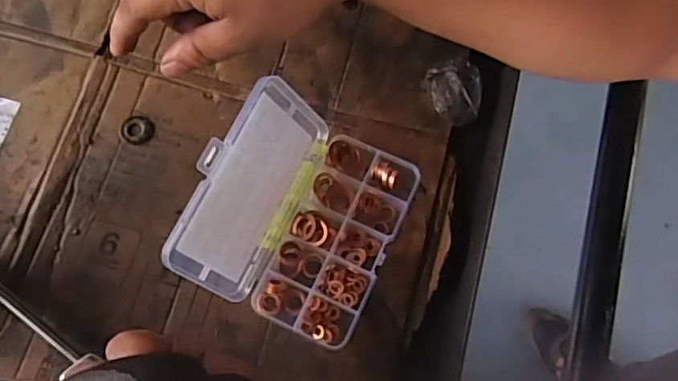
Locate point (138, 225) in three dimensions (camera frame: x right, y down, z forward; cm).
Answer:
(-13.1, 2.3, 37.7)

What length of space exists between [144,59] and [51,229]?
132mm

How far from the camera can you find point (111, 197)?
381mm

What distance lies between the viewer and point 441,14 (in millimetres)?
328

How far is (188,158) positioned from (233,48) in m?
0.098

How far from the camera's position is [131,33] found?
331 millimetres

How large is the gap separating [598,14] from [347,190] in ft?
0.596

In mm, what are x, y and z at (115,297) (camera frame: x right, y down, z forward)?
(-140, 67, 363)

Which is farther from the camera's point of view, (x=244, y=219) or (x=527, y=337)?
(x=527, y=337)

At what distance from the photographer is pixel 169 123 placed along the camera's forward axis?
398mm

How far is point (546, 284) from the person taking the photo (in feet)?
3.886

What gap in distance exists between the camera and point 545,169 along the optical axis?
1.122 meters

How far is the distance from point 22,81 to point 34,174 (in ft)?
0.230

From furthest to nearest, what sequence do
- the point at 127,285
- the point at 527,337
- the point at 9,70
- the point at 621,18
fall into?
the point at 527,337 > the point at 9,70 > the point at 127,285 > the point at 621,18

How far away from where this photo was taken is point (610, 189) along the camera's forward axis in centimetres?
39.4

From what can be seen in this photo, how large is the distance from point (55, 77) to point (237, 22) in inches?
6.58

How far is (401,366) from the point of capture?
0.363 m

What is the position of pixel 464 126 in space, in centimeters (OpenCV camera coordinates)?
(8.8, -4.5, 40.3)

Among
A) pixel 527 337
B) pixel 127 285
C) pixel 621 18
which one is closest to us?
pixel 621 18

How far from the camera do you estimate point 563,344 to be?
3.680ft
